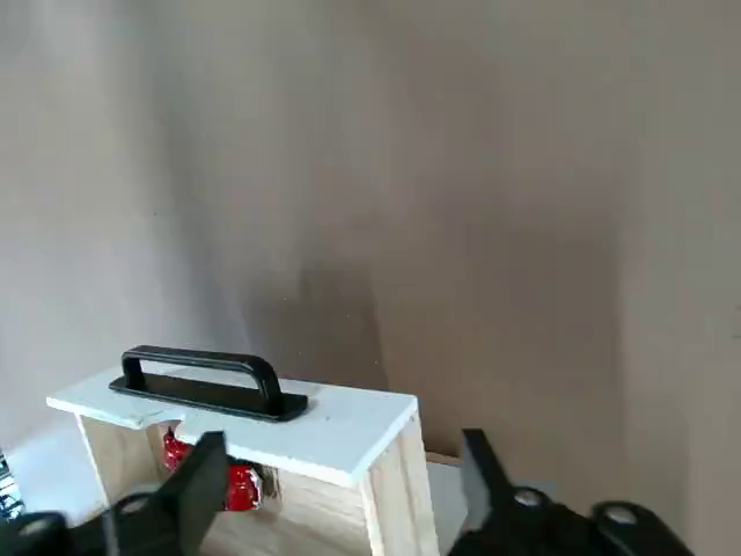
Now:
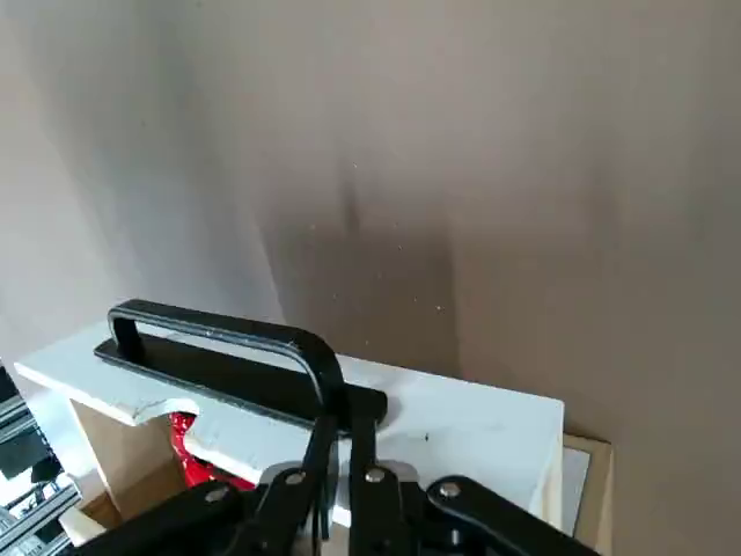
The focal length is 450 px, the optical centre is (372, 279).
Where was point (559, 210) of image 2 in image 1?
[446, 293]
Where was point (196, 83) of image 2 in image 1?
[195, 190]
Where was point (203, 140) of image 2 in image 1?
[198, 231]
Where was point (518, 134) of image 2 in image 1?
[416, 242]
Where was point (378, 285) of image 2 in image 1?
[328, 344]
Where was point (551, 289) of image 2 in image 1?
[446, 348]
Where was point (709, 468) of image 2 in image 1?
[561, 481]
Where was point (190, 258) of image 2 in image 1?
[181, 321]
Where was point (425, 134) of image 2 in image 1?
[357, 238]
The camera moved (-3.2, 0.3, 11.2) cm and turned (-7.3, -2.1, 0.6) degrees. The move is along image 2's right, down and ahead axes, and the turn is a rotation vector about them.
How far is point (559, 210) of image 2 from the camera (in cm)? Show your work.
Match in image 1: (446, 293)
Lens distortion: small
Corrected for the turn = (446, 293) rotated by (7.3, 2.1, -0.6) degrees = (463, 235)
Parallax in x = 463 - 559 = -96 px
Pixels from centre = 463 - 372 = 91 px
Depth = (focal length * move right - pixels from centre * move ahead) / parallax = (450 * (-3.2) - 91 * 11.2) / (-96) = (-1440 - 1019.2) / (-96) = -2459.2 / (-96) = 25.6 cm
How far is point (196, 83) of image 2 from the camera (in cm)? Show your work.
Match in image 1: (195, 190)
Lens distortion: small
Corrected for the turn = (195, 190) rotated by (7.3, 2.1, -0.6) degrees = (207, 132)
Parallax in y = 132 - 83 = 49 px
Pixels from centre = 132 - 279 = -147 px
Depth = (focal length * move down - pixels from centre * move ahead) / parallax = (450 * 0.3 - (-147) * 11.2) / 49 = (135 - (-1646.4)) / 49 = 1781.4 / 49 = 36.4 cm
